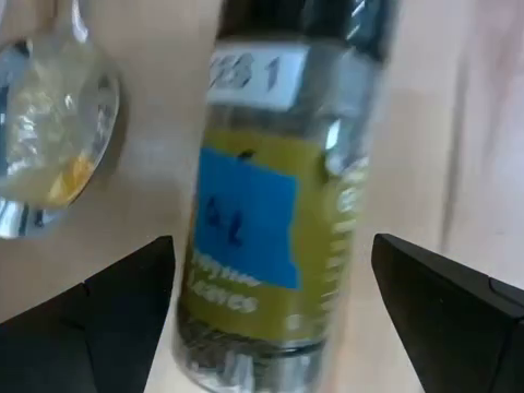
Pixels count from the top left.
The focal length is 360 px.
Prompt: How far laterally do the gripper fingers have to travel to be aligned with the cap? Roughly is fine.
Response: right by 1 cm

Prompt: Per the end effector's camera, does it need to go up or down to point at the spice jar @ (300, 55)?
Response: up

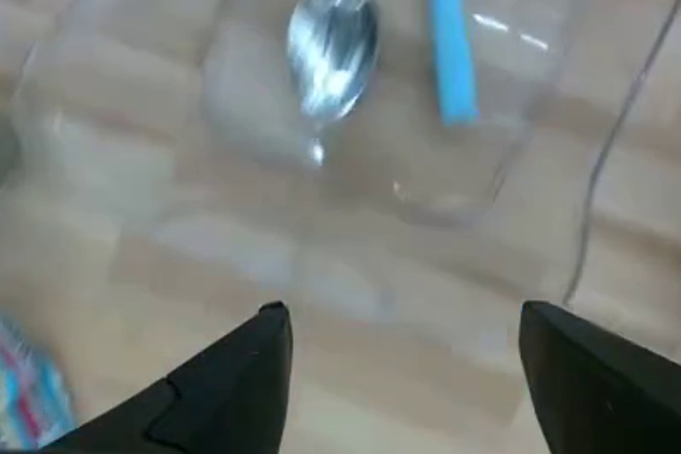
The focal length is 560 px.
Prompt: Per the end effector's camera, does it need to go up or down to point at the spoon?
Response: up

